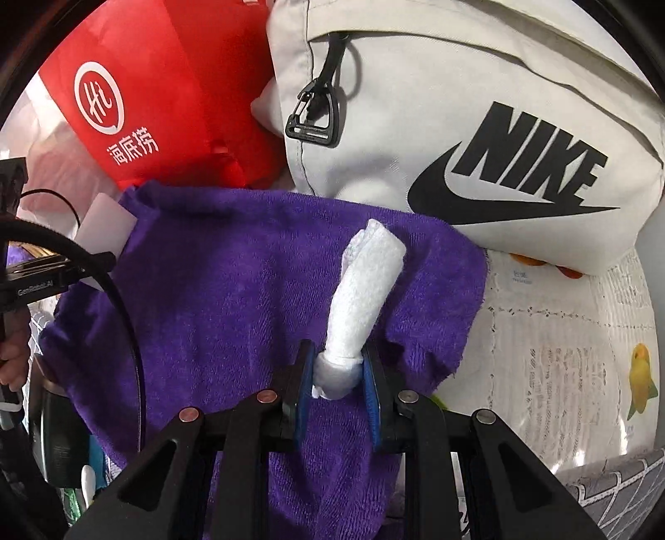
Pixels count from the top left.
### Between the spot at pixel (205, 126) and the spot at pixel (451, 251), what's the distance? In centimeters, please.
roughly 17.1 centimeters

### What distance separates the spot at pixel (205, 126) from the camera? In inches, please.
Maybe 5.1 inches.

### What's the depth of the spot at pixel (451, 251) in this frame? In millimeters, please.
The camera is 122 millimeters from the spot at pixel (451, 251).

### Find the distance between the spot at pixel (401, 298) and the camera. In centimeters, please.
It's roughly 11.9 centimeters from the lens.

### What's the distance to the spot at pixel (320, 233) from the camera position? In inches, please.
Close to 6.2 inches.

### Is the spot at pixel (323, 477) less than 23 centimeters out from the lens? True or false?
True

